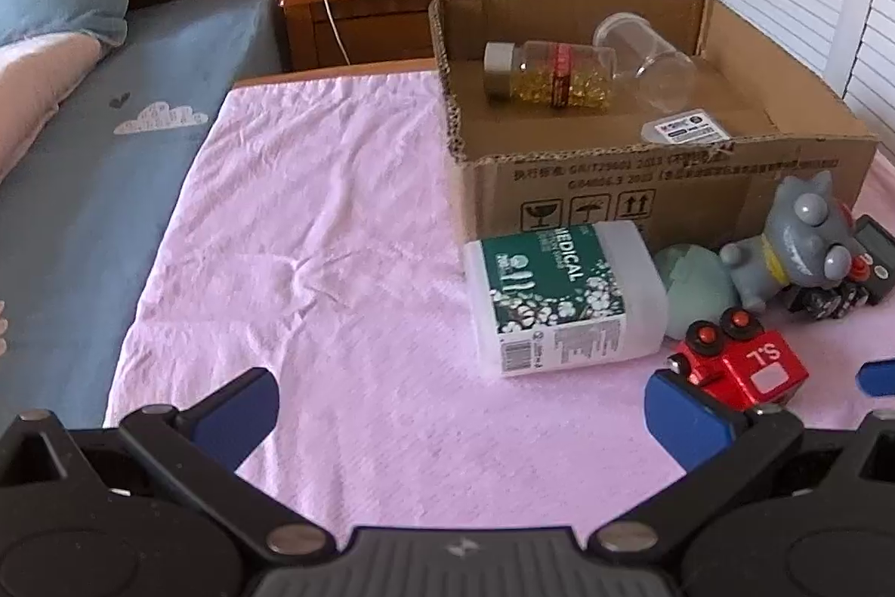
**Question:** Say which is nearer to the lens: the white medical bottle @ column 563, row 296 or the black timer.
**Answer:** The white medical bottle

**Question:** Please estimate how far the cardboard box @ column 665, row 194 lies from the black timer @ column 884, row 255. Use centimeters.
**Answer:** Approx. 17.6 cm

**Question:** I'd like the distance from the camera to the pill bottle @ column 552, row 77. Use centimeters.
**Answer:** Approx. 37.1 cm

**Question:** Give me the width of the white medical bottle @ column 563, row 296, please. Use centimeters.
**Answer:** Approx. 8.3 cm

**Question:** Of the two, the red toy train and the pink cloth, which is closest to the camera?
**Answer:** The red toy train

